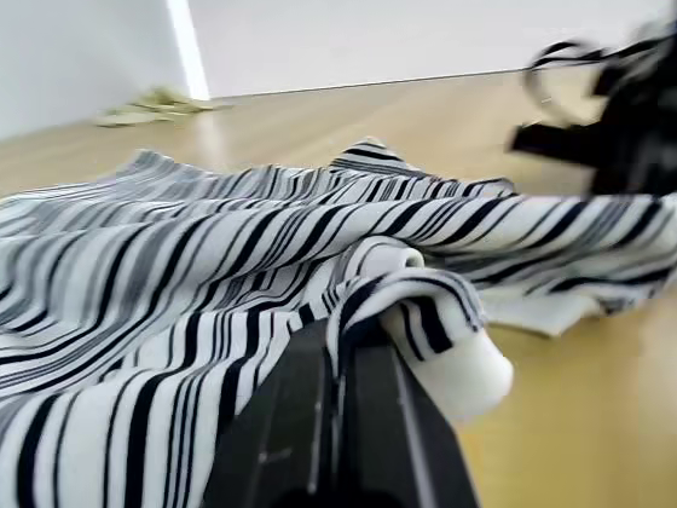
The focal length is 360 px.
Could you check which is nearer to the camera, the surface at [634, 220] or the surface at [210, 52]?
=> surface at [634, 220]
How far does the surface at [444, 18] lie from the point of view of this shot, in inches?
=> 32.4
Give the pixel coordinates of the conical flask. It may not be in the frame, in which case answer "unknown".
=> unknown
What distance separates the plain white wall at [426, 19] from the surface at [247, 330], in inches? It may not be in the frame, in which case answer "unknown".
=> 35.3
